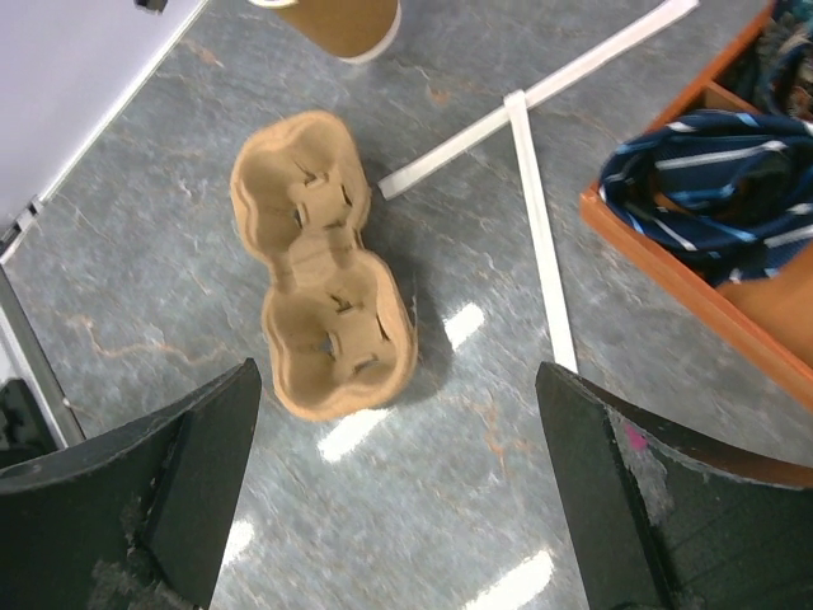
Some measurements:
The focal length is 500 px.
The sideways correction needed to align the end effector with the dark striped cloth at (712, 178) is 0.155 metres to the right.
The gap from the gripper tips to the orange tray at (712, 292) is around 0.195 metres.
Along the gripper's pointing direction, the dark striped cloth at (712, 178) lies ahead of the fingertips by 0.123 metres.
